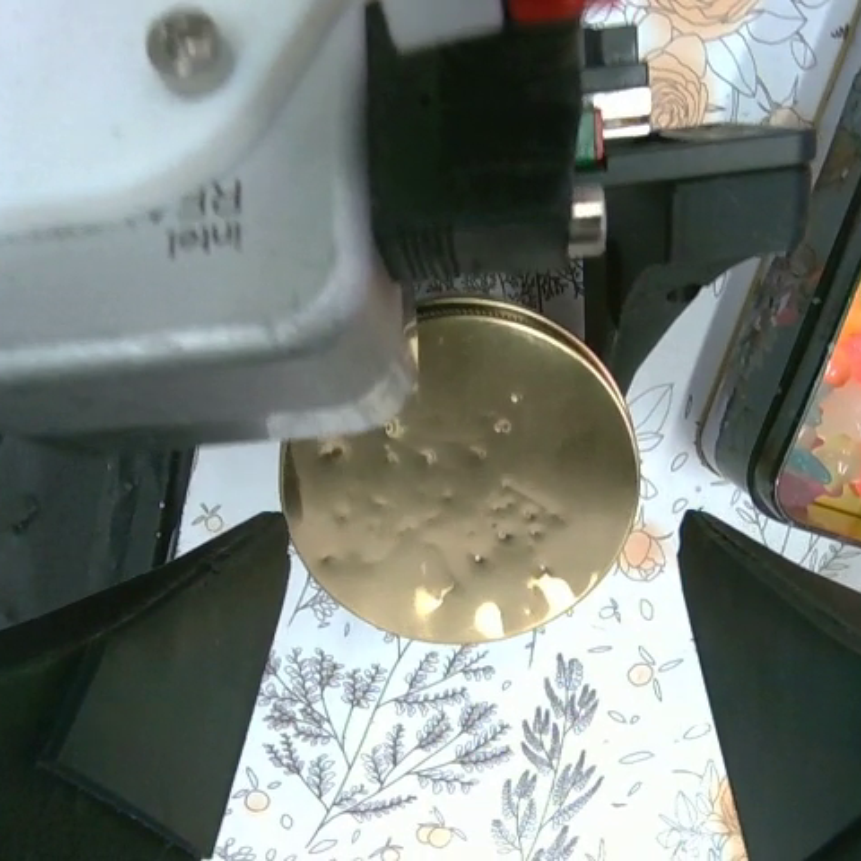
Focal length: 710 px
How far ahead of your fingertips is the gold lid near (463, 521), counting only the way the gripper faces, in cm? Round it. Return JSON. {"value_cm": 1}
